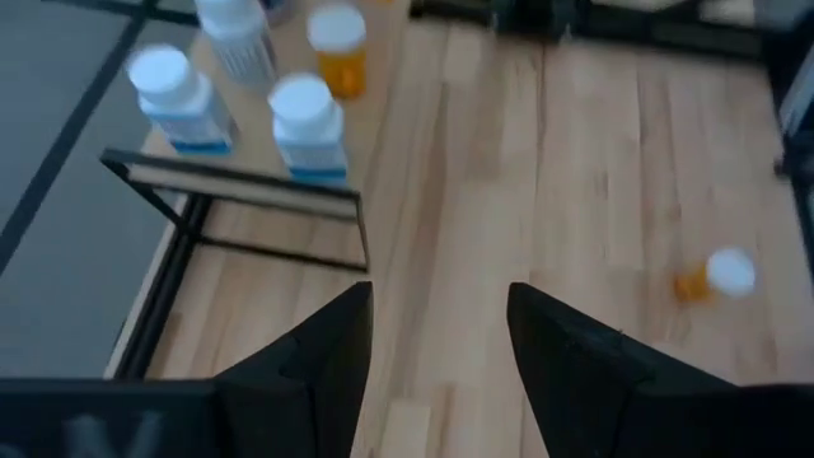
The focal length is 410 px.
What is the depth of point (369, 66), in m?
0.39
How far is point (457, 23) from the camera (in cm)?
62.3
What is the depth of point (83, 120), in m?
1.52
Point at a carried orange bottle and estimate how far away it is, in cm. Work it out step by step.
Pixel: (337, 33)
Endpoints: (316, 51), (364, 51)
Size in the image = 364 - 316 = 48 px
Physical size ~ 3.8 cm
Distance from the camera = focal length * physical size / size in the image = 410 * 3.8 / 48 = 32.5 cm
